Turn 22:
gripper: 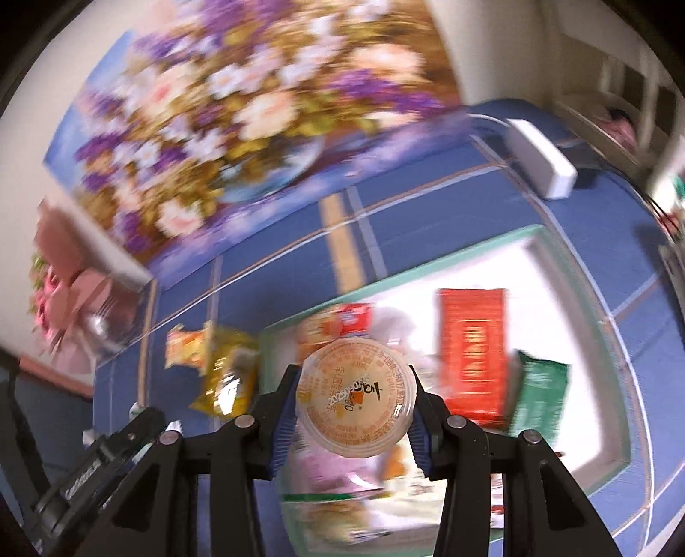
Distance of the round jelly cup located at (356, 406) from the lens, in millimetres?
93
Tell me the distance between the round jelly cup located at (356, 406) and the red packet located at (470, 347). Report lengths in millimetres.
136
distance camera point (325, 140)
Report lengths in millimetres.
284
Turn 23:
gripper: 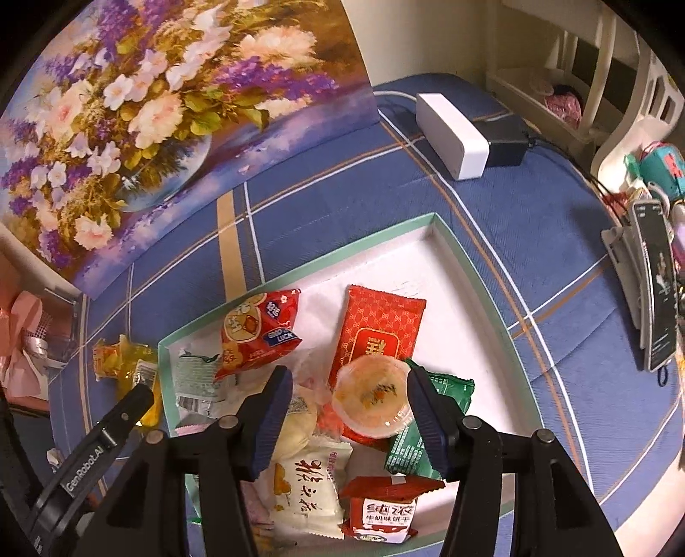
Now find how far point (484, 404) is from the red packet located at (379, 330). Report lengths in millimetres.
99
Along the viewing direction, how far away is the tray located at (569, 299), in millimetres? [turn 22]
171
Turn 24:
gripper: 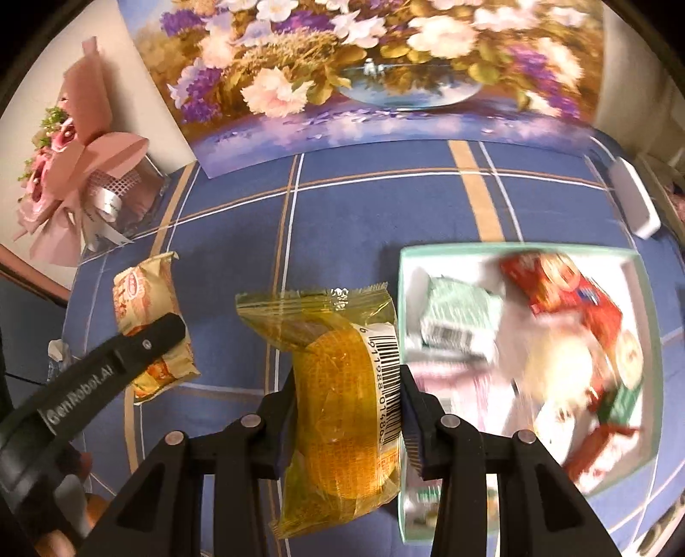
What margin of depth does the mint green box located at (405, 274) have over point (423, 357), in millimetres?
30
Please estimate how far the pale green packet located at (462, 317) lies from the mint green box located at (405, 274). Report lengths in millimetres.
60
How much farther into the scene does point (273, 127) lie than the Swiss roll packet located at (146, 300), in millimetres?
150
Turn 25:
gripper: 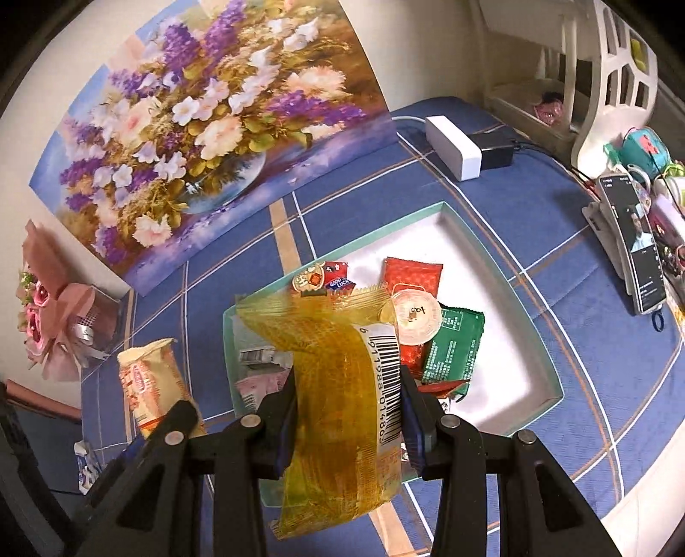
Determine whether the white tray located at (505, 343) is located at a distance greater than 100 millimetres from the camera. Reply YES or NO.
YES.
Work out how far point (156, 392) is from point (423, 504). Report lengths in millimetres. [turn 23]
274
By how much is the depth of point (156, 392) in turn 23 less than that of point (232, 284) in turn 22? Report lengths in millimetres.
137
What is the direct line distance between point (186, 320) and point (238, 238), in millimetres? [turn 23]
110
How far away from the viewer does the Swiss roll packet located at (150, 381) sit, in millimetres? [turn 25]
129
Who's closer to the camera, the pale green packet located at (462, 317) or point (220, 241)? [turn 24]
pale green packet located at (462, 317)
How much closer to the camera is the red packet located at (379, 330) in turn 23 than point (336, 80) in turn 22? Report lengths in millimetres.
31
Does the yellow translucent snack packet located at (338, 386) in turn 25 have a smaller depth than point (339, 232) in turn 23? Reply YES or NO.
YES.
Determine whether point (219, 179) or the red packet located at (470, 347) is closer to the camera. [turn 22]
red packet located at (470, 347)
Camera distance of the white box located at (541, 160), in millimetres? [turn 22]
198
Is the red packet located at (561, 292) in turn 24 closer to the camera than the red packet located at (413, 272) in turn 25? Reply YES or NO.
YES.
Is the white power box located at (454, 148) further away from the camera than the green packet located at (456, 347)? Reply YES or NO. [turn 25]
YES.
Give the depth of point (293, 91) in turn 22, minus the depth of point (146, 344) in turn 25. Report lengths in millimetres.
-161
